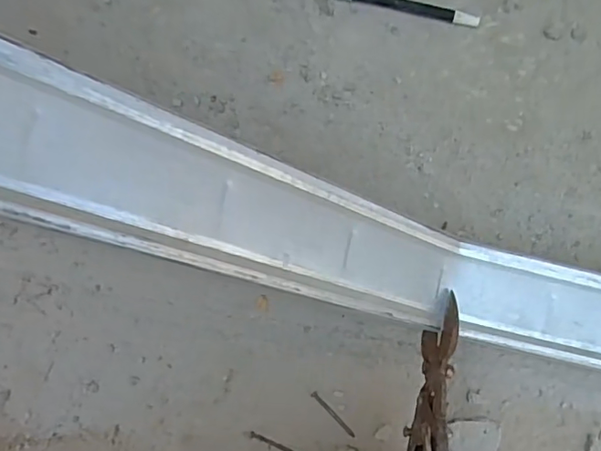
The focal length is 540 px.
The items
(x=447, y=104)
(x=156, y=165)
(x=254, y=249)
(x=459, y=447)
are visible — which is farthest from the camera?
(x=447, y=104)

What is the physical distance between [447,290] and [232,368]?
0.183 m

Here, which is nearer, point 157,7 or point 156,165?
point 156,165

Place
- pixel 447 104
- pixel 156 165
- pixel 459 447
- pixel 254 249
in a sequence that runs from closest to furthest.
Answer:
pixel 156 165
pixel 254 249
pixel 459 447
pixel 447 104

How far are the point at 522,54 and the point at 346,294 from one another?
0.283m

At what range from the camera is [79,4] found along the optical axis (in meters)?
0.481

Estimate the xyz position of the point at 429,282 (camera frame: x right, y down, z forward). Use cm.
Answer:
(9.4, 4.2, 38.5)

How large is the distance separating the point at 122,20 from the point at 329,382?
342 mm

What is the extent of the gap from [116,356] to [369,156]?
0.859 ft

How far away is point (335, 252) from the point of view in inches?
13.24

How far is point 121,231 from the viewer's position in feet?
0.871

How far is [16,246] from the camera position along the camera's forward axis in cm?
45.3

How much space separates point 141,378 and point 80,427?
59 millimetres

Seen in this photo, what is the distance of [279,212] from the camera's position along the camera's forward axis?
313 mm

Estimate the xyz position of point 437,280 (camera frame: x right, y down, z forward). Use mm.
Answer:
(101, 41, 388)

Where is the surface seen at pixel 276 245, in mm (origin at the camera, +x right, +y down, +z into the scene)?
(-13, 12, 312)

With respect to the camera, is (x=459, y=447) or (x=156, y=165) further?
(x=459, y=447)

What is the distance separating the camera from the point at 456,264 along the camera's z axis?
39.4 centimetres

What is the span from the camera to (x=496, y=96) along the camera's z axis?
46.2cm

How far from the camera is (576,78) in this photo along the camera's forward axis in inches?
18.23

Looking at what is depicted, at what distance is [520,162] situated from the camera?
456mm

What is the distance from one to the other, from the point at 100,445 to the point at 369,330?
230 millimetres

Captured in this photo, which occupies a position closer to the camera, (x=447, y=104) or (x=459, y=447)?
(x=459, y=447)
